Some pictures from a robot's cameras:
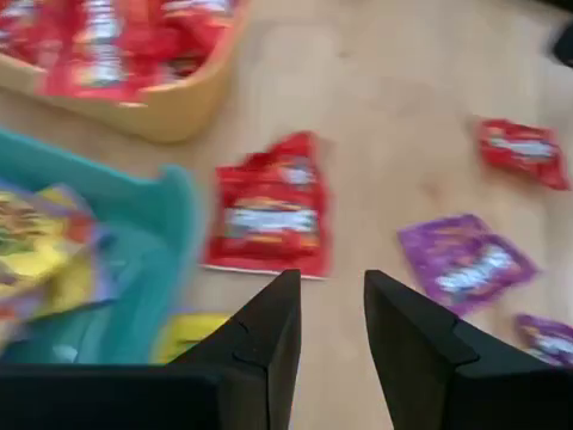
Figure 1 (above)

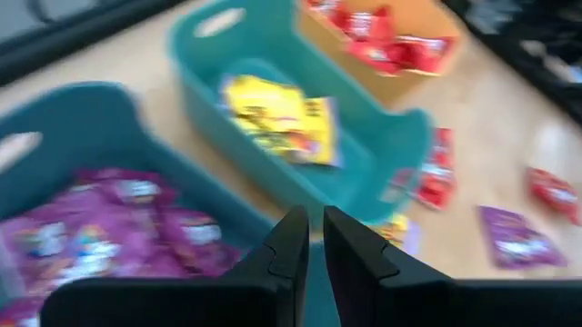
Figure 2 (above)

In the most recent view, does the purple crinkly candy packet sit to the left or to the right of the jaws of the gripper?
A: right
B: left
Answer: B
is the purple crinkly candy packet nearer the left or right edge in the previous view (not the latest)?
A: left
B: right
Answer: B
